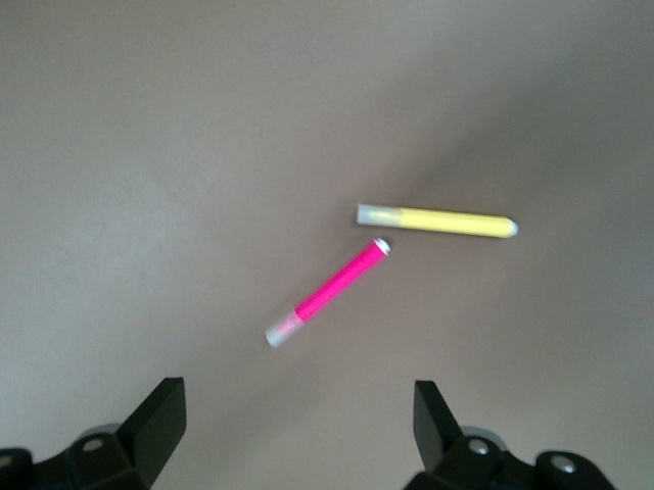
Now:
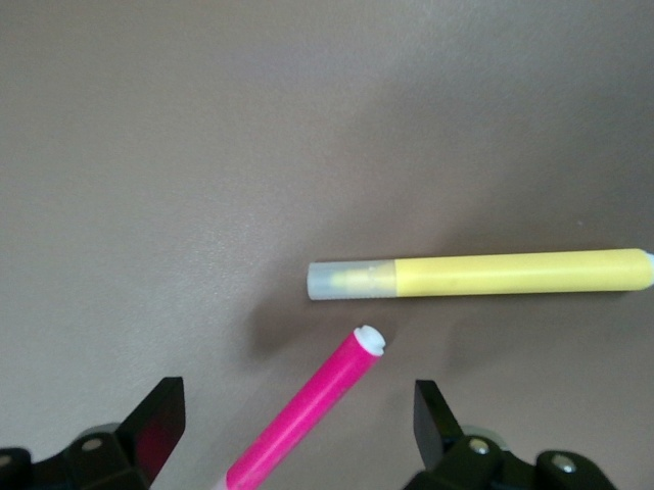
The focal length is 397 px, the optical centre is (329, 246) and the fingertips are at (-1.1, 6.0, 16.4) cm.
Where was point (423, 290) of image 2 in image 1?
[413, 225]
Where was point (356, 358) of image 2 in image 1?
[376, 254]
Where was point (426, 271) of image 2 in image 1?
[415, 215]
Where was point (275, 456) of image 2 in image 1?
[327, 299]
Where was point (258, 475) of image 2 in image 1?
[315, 310]
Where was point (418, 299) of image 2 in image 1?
[409, 230]
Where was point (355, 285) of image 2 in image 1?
[381, 218]
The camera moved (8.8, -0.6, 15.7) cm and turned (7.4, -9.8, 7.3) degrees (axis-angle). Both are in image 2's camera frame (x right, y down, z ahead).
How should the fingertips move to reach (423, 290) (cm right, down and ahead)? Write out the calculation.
Same point in image 1: (413, 225)
Lens distortion: small
Without the rotation = (413, 225) rotated by (-7.4, 9.8, -7.3) degrees = (487, 261)
Parallax in x = 487 − 423 = 64 px
Pixels from centre = 487 − 329 = 158 px
Depth = (focal length × move right − pixels from centre × move ahead) ÷ parallax = (397 × 8.8 − 158 × 15.7) ÷ 64 = (3493.6 − 2480.6) ÷ 64 = 1013 ÷ 64 = 15.8 cm
Right of the camera = (x − centre x) × depth ÷ focal length = (423 − 329) × 15.8 ÷ 397 = 3.7 cm
Down from the camera = (y − centre y) × depth ÷ focal length = (290 − 246) × 15.8 ÷ 397 = 1.8 cm
Offset = (right, down, depth) − fingertips = (3.7, 1.8, 15.8) − (-1.1, 6.0, 16.4) = (4.8, -4.2, -0.6) cm
Between the fingers? no
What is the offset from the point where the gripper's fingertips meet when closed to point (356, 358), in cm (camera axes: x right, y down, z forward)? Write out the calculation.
Same point in image 1: (376, 254)
Lens distortion: small
Without the rotation = (376, 254) rotated by (-7.4, 9.8, -7.3) degrees = (452, 296)
Parallax in x = 452 − 356 = 96 px
Pixels from centre = 452 − 329 = 123 px
Depth = (focal length × move right − pixels from centre × move ahead) ÷ parallax = (397 × 8.8 − 123 × 15.7) ÷ 96 = (3493.6 − 1931.1) ÷ 96 = 1562.5 ÷ 96 = 16.3 cm
Right of the camera = (x − centre x) × depth ÷ focal length = (356 − 329) × 16.3 ÷ 397 = 1.1 cm
Down from the camera = (y − centre y) × depth ÷ focal length = (358 − 246) × 16.3 ÷ 397 = 4.6 cm
Offset = (right, down, depth) − fingertips = (1.1, 4.6, 16.3) − (-1.1, 6.0, 16.4) = (2.2, -1.4, -0.1) cm
Between the fingers? maybe
